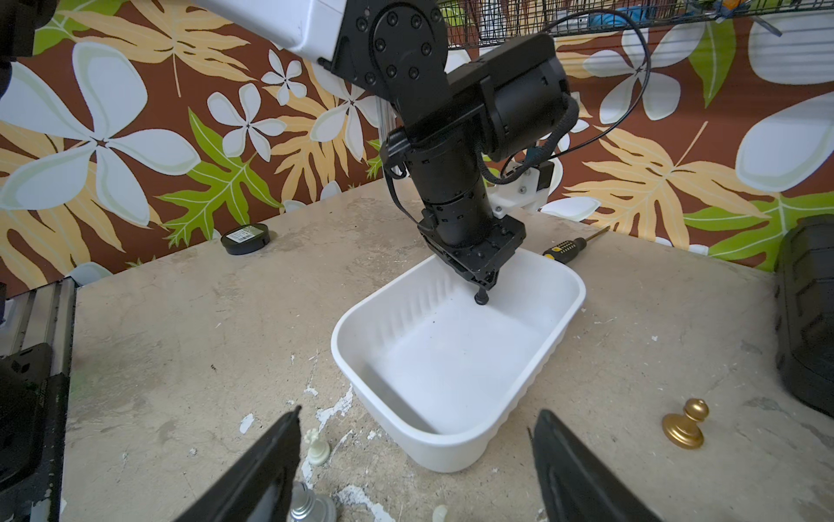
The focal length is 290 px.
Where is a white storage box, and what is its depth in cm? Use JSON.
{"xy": [441, 359], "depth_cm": 31.2}
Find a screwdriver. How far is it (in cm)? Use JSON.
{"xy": [563, 252], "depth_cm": 42.2}
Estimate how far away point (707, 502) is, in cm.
20.1
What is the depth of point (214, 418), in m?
0.279
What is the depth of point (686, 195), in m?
0.459
